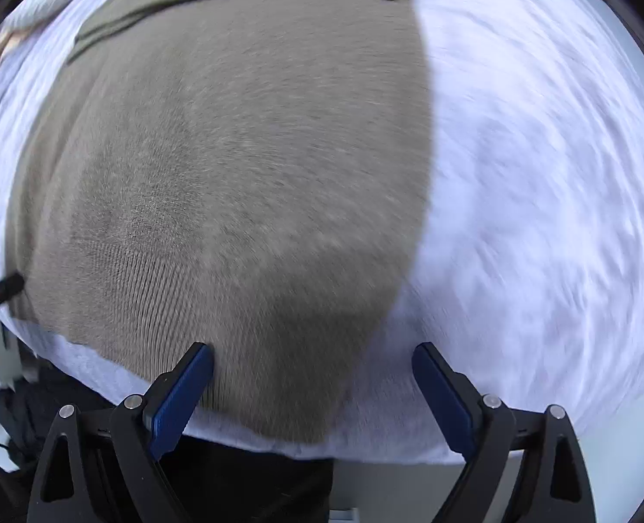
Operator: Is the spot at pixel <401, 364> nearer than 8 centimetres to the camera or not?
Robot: No.
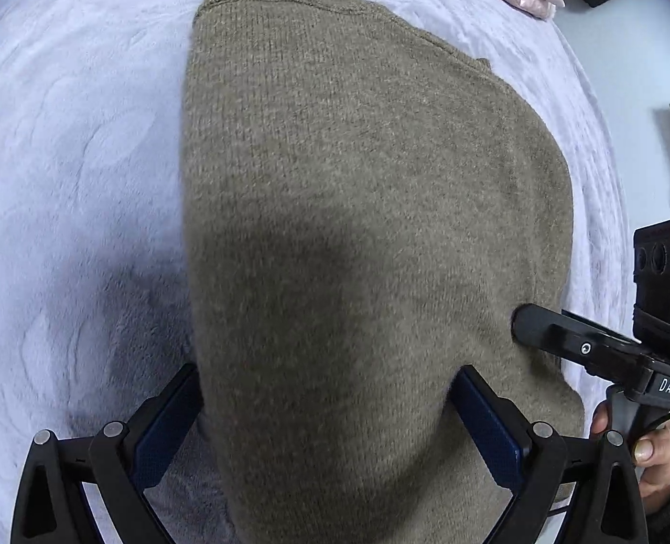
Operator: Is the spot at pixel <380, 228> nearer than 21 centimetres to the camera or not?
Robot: Yes.
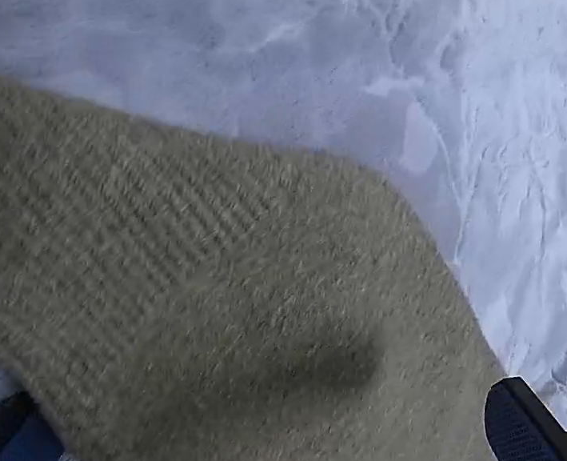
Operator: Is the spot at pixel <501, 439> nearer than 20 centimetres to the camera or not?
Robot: Yes.
